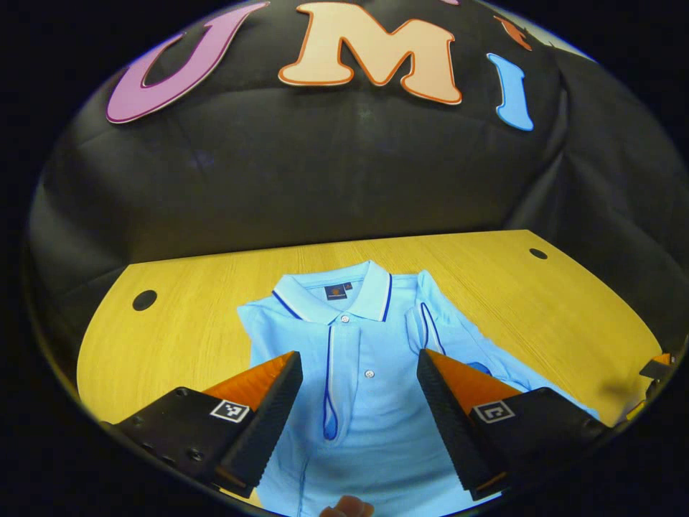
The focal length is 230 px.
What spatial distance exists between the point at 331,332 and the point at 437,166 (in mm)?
377

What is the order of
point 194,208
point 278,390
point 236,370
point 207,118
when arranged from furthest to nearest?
point 194,208 → point 207,118 → point 236,370 → point 278,390

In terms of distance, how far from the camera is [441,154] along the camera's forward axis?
36.7 centimetres

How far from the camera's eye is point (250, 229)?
1.264 feet

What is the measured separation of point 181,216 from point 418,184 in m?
0.45

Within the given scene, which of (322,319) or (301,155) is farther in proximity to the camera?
(301,155)

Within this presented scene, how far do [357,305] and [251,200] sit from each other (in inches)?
10.12

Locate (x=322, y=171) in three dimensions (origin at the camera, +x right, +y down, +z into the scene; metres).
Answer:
(-0.038, -0.161, 0.351)

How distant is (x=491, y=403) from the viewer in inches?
2.45

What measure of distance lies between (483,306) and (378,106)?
0.39 meters

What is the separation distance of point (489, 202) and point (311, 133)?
438 millimetres

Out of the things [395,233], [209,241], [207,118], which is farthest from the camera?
[395,233]

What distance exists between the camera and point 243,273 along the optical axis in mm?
359

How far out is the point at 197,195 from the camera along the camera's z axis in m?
0.32

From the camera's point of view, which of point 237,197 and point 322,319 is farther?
point 237,197

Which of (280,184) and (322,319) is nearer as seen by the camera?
(322,319)

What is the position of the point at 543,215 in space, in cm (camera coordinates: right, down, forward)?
(53.4, -13.9, 43.8)

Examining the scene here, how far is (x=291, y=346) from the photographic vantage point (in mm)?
229

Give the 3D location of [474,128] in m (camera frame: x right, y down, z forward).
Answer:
(0.256, -0.305, 0.341)

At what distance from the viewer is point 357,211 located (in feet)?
1.35

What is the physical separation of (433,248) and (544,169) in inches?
17.31

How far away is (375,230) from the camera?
44.4 centimetres

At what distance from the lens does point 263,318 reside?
256 millimetres
